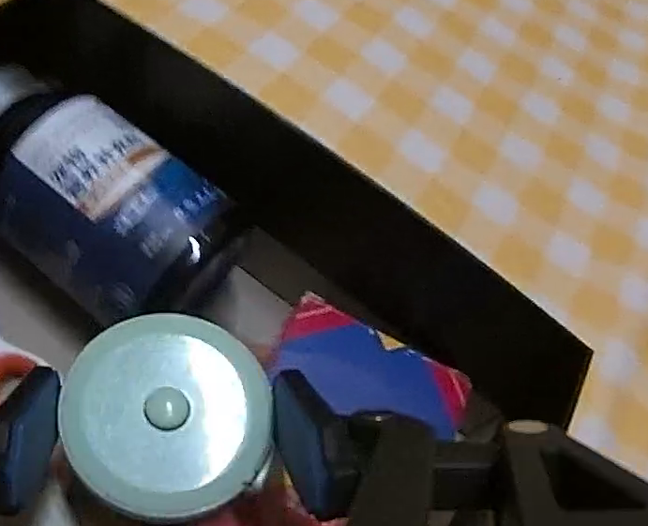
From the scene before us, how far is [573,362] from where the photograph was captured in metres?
0.189

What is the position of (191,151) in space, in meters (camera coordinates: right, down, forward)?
(-0.041, -0.035, 0.215)

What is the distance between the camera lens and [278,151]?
0.652ft

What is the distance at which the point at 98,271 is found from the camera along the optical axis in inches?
7.06

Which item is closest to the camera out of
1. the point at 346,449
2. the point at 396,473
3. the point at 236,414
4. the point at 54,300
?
the point at 396,473

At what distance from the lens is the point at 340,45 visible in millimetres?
323

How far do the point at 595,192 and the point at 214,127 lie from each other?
0.207 m

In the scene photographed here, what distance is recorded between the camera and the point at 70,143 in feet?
0.597

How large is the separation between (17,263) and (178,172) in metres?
0.065

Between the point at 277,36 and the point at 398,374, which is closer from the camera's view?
the point at 398,374

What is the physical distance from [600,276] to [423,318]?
0.127 metres

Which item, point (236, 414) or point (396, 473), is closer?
point (396, 473)

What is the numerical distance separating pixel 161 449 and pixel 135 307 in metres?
0.056

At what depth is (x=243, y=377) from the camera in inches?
5.58

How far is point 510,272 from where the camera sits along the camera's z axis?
0.284 metres

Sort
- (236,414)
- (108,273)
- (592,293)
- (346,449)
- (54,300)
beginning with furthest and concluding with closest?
(592,293) > (54,300) > (108,273) > (236,414) > (346,449)

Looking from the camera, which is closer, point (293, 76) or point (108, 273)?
point (108, 273)

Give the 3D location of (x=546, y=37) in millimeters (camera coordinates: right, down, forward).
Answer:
(136, -128, 385)

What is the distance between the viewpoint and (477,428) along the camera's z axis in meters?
0.214

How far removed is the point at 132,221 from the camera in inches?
7.03

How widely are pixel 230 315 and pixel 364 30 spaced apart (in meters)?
0.177

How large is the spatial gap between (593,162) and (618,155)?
22 millimetres

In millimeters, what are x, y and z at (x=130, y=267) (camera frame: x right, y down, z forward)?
(-50, 1, 177)
